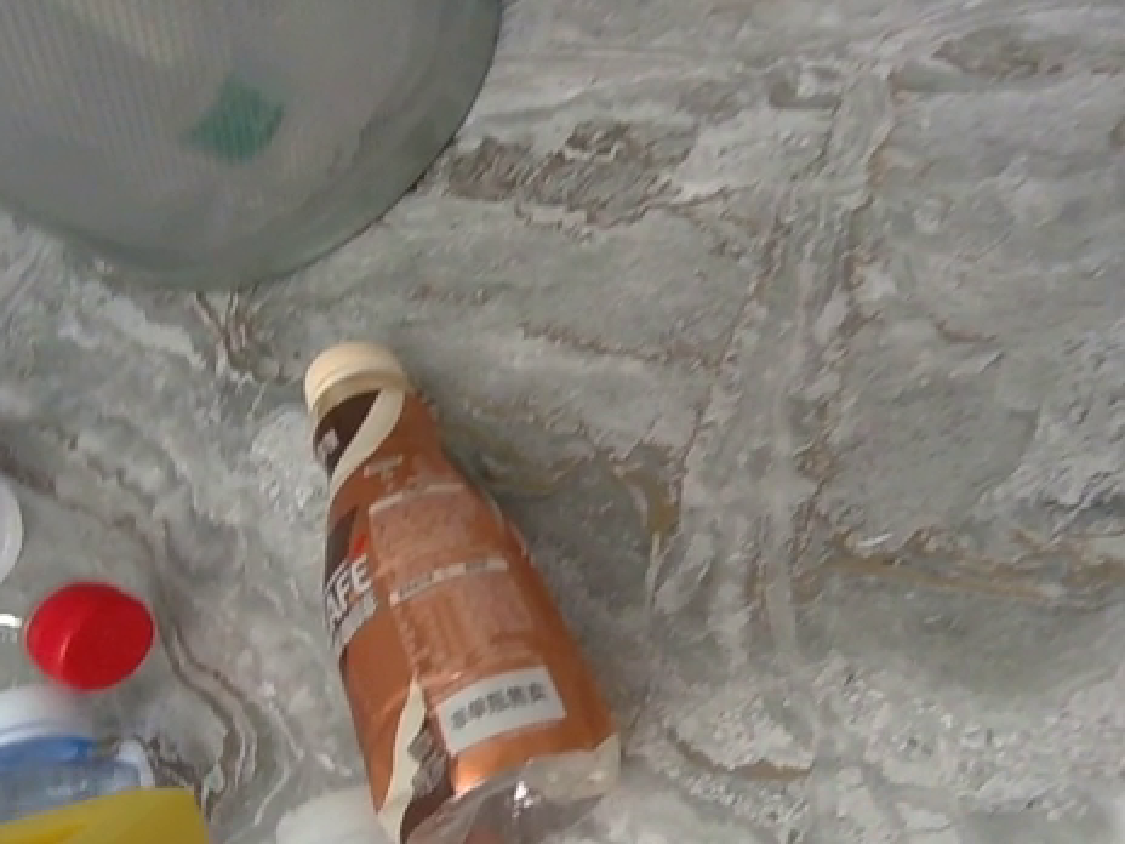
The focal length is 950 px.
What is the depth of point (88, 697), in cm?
31.0
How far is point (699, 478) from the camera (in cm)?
28.3
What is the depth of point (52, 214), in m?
0.326
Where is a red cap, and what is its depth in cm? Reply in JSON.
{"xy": [90, 631], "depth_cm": 28.4}
